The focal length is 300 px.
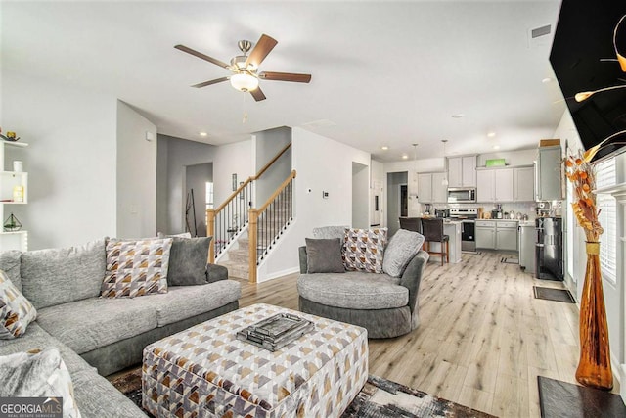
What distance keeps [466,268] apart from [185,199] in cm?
687

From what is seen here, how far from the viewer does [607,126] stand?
158 centimetres

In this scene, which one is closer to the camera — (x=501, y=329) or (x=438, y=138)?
(x=501, y=329)

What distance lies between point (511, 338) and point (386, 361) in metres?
1.32

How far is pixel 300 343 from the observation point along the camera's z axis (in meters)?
1.65

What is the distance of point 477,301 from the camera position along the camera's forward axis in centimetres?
374

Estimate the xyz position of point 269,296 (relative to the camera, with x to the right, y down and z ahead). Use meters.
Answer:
(-0.58, 1.16, 3.95)

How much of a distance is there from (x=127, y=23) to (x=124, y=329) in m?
2.34

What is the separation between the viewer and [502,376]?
210cm

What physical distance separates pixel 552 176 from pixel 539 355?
11.3 feet

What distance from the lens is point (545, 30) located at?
2.43 metres

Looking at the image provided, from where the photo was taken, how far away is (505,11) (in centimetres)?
221

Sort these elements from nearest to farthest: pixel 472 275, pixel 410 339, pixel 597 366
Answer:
pixel 597 366
pixel 410 339
pixel 472 275

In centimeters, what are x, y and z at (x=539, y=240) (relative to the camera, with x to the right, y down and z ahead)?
(380, 52, 497)

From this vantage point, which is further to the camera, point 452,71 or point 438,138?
point 438,138

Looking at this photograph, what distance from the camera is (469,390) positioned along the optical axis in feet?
6.33

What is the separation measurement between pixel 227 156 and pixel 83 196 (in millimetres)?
3687

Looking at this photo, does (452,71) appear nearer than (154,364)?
No

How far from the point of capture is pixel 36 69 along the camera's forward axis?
3201mm

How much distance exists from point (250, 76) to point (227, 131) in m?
3.42

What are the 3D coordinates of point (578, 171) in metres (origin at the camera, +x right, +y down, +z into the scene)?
(1.81, -0.25, 2.02)

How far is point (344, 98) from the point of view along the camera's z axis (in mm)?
3977

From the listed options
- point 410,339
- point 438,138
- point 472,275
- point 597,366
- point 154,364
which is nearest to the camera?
point 154,364
